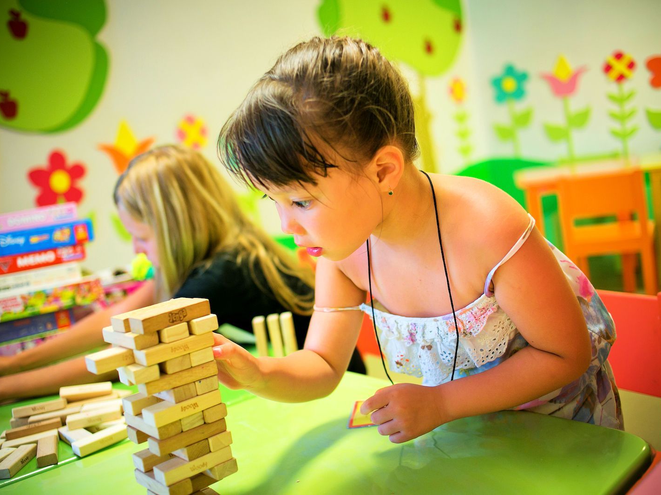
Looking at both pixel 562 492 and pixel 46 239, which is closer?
pixel 562 492

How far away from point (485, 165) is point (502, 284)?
11.3 ft

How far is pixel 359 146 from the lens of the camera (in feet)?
2.25

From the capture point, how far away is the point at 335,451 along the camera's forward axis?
2.40ft

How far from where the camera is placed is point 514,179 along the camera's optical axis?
3.95 meters

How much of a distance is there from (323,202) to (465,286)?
0.25 metres

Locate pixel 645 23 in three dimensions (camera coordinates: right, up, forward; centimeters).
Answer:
(195, 139, 349)

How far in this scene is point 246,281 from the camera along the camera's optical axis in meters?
1.42

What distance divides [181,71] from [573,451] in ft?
7.43

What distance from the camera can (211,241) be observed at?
1495mm

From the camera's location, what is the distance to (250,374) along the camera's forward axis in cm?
73

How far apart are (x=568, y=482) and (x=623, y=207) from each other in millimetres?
2472

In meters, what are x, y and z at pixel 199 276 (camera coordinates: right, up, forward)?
(-0.33, -0.07, 1.39)

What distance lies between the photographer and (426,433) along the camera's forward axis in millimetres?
741

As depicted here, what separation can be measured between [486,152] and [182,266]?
2996mm

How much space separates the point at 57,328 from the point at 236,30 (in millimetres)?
1702

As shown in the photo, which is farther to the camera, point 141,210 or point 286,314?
point 141,210

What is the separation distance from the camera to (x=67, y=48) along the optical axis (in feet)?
6.88

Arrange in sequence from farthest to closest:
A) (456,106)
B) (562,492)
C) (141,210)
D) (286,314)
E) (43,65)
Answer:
(456,106) > (43,65) > (141,210) > (286,314) > (562,492)

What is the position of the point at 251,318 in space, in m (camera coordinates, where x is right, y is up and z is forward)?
(-0.21, -0.19, 1.46)

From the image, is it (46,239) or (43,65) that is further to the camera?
(43,65)

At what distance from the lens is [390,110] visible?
0.72 metres

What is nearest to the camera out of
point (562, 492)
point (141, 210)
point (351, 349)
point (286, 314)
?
point (562, 492)
